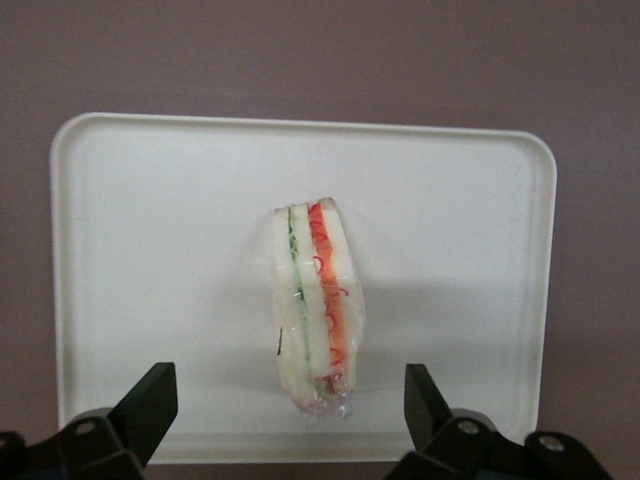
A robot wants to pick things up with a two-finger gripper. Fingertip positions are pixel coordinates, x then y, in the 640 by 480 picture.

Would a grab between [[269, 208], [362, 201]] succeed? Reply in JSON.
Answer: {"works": false, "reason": "slips"}

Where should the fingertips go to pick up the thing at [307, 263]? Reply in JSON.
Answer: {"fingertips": [[259, 302], [376, 292]]}

